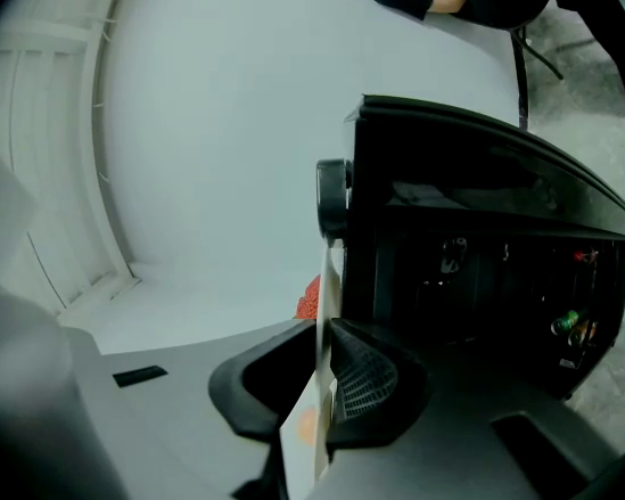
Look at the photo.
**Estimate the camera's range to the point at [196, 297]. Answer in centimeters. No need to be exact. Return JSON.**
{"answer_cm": 102}

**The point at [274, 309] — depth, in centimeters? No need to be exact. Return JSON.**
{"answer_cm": 93}

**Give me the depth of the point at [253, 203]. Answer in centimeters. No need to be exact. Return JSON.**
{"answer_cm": 80}

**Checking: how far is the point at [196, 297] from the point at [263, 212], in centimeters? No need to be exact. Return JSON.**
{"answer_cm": 75}

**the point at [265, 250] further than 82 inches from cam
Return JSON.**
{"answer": false}

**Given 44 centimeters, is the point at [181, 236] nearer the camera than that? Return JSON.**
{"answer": false}

